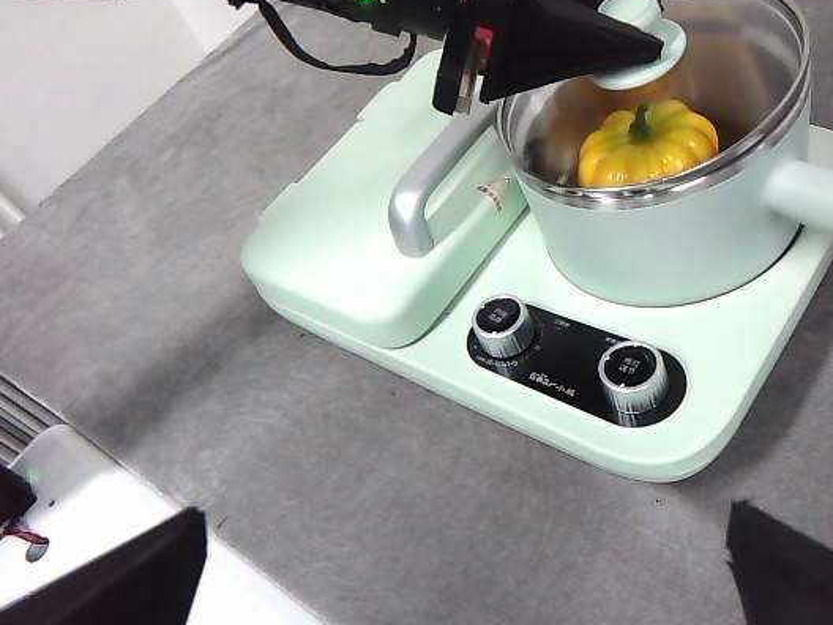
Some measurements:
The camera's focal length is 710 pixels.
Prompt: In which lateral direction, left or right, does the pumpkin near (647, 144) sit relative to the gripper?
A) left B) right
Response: B

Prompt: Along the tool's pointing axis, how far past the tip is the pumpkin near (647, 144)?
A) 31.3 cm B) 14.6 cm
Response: A

